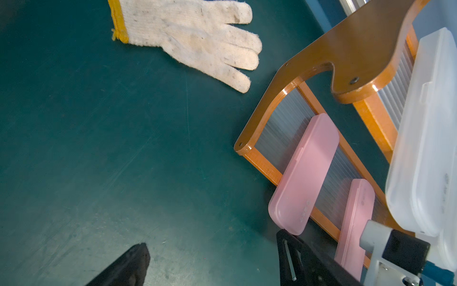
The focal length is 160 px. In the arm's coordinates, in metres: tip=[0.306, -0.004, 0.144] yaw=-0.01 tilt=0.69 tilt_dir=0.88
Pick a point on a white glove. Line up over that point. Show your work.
White glove: at (197, 37)
Where the gripper would land: (180, 202)
Offset right in the image ~ 0.018 m
Offset up in the image ~ 0.206 m
Image right, in the arm's axes = (cos(yaw), sin(yaw)) = (cos(-0.01), sin(-0.01)) = (1.000, -0.010)
Image up, in the arm's axes = (-sin(yaw), cos(yaw)) = (0.010, 1.000)
Move = offset right * image right + offset up * image up = 0.018 * (1.000, -0.010) + 0.206 * (0.010, 1.000) = (0.020, 0.206) m
Target = tip + move = (0.306, -0.004) + (0.020, 0.206) = (0.326, 0.202) m
Distance to move = sqrt(0.020**2 + 0.206**2) = 0.207 m
Lined up already (within 0.02 m)? 0.207 >= 0.02, so no
